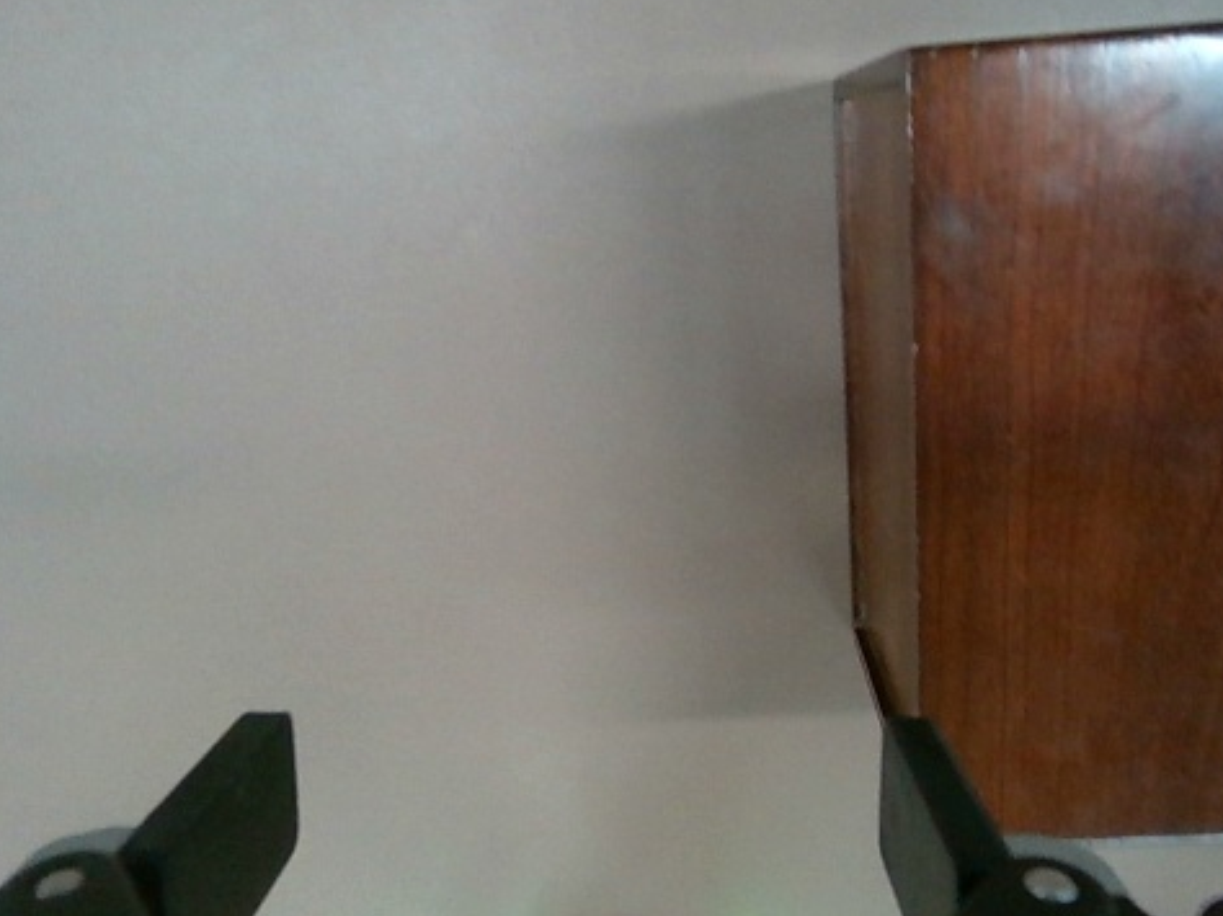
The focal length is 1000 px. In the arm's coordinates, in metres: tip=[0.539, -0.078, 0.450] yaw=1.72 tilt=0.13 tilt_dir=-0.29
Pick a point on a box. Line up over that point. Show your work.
Box: at (1185, 406)
Where the gripper would land: (675, 341)
Error right in the picture ≈ 0.208 m
Error up in the picture ≈ 0.005 m, ignoring height (the point only appears below the landing spot because of the viewpoint)
Picture right, in the arm's axes = (cos(yaw), sin(yaw)) = (cos(1.72), sin(1.72)) = (-0.149, 0.989)
Picture up, in the arm's axes = (-sin(yaw), cos(yaw)) = (-0.989, -0.149)
Move = error right · picture right + error up · picture up = 0.208 · (-0.149, 0.989) + 0.005 · (-0.989, -0.149) = (-0.036, 0.205) m
Goal = tip + move = (0.539, -0.078) + (-0.036, 0.205) = (0.503, 0.127) m
Length of the move = √((-0.036)² + 0.205²) = 0.208 m
Lined up before the move (within 0.02 m)? 0.208 ≥ 0.02, so no
